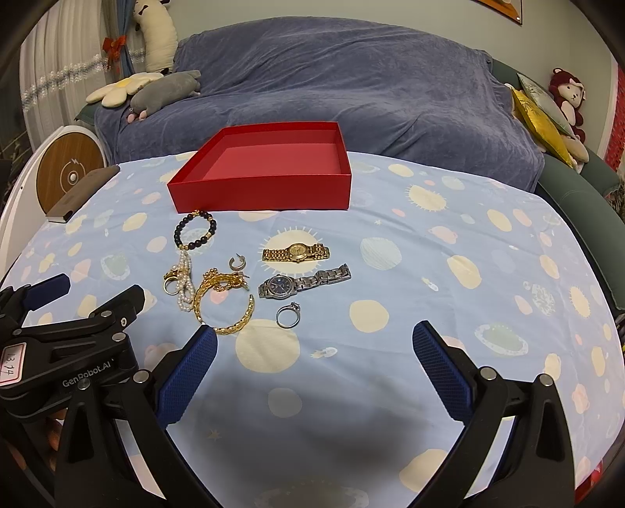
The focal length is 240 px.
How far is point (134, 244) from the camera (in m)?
0.257
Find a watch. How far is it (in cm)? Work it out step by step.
Location: (281, 286)
Edge pixels: (258, 290), (350, 275)
Size in pixels = sqrt((350 - 258)**2 + (290 - 275)**2) = 93 px
Actual size ~ 8.7 cm
Depth = focal length * actual size / size in pixels = 240 * 8.7 / 93 = 22.5 cm
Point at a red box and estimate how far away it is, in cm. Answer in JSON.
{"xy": [285, 165], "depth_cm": 39.0}
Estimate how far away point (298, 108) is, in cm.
75.8
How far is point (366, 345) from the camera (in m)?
0.179
